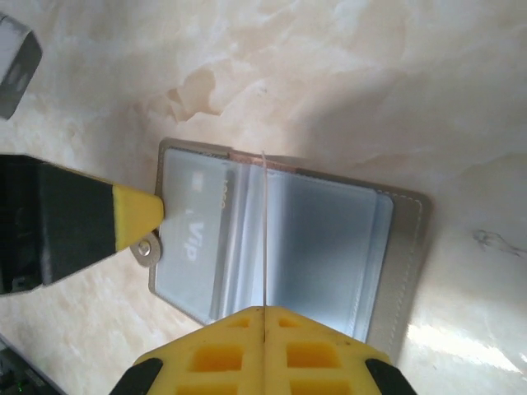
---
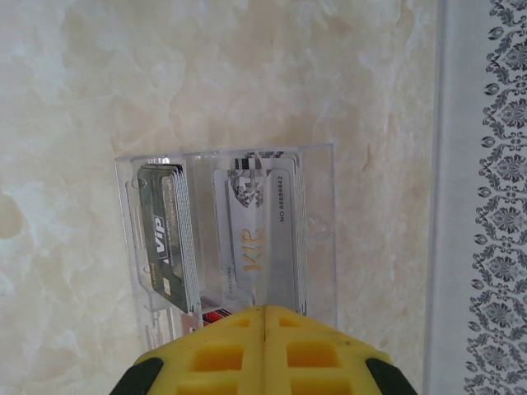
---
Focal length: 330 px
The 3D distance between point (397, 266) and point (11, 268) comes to 36.8 cm.
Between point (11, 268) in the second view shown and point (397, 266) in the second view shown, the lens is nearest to point (11, 268) in the second view shown.
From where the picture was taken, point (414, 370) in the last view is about 43.4 cm away.
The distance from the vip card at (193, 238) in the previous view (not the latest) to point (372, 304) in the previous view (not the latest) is 10.2 cm.
